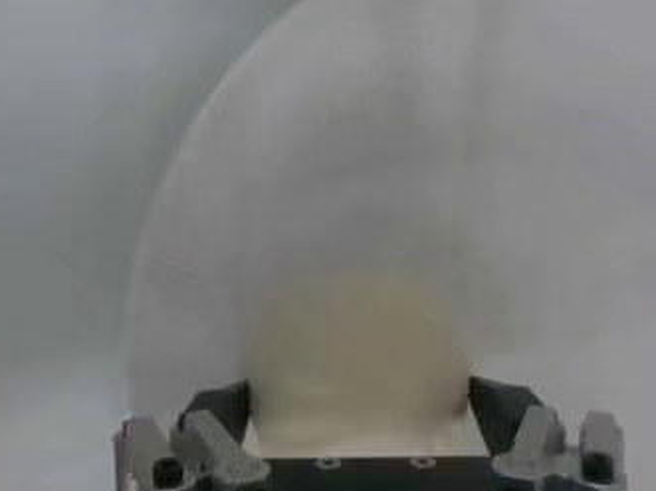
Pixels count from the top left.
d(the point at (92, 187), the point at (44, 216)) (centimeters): 1.8
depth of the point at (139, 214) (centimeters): 22.6
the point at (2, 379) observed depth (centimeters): 22.1
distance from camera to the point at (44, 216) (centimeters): 22.1
